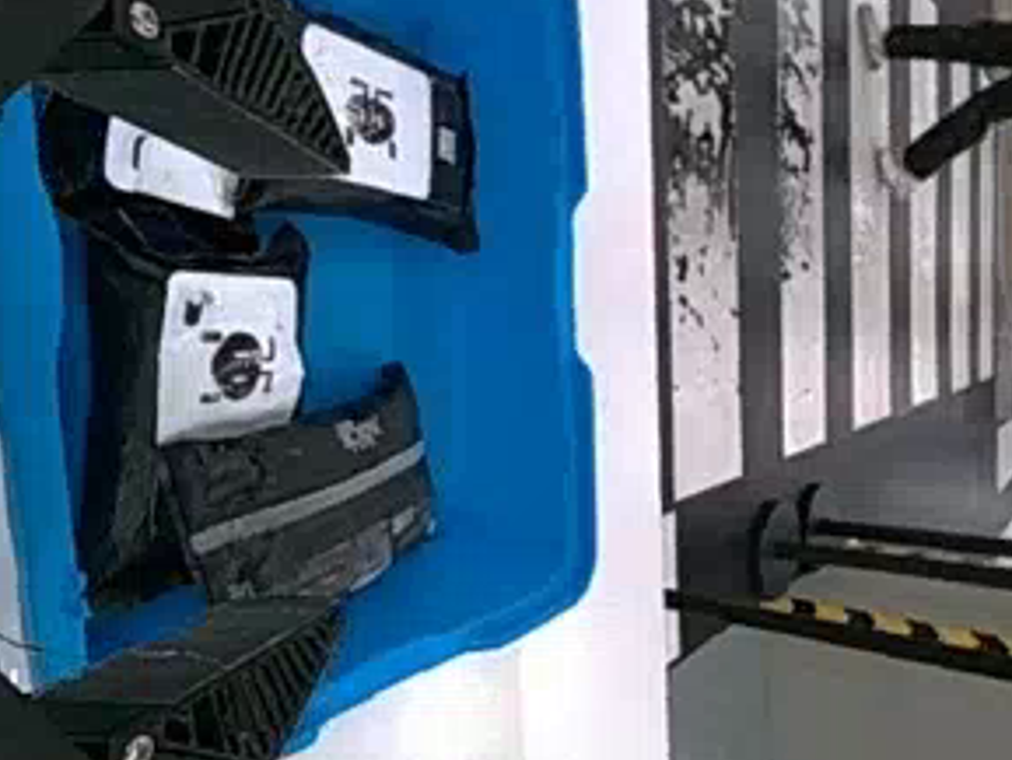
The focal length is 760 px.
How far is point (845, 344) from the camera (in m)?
3.161
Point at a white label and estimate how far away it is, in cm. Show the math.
Pixel: (229, 351)
Edge pixels: (231, 274), (231, 436)
Apparent size = 436 - 274 = 162 px
Real size ≈ 5.7 cm
Depth = focal length × real size / apparent size = 760 × 5.7 / 162 = 26.7 cm
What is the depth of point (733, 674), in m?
2.354
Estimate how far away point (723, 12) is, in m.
2.219
